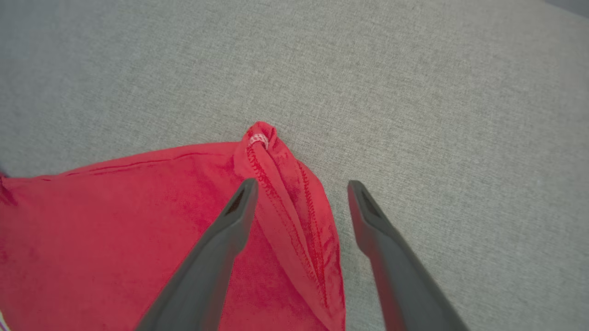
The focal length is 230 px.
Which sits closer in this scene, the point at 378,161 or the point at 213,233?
the point at 213,233

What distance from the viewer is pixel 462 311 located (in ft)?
0.46

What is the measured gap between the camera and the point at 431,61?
171 millimetres

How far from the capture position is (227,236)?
73mm

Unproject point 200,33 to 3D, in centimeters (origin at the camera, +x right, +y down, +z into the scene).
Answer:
(-7.5, -10.6, 18.1)

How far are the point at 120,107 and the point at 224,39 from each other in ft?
0.32

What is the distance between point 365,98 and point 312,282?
13.0 cm

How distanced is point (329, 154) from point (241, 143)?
6.1 centimetres

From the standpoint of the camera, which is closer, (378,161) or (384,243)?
(384,243)

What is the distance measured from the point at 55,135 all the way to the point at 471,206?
318 mm

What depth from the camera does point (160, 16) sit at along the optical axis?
187 millimetres

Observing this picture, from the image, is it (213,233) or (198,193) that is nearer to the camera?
(213,233)

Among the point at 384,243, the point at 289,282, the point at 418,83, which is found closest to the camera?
the point at 384,243

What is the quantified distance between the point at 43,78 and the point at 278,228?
0.24 metres

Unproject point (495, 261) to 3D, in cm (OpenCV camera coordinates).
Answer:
(13.4, 6.5, 14.4)

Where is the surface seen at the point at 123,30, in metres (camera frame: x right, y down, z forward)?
(-0.145, -0.114, 0.187)

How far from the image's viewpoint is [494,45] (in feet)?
0.57

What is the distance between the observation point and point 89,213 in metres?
0.16

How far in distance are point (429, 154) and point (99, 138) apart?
9.69 inches

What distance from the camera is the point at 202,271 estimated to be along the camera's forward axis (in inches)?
2.43

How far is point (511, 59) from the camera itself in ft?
0.56

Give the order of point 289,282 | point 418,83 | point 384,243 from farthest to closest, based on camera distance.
point 418,83, point 289,282, point 384,243

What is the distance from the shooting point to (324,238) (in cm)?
13.9
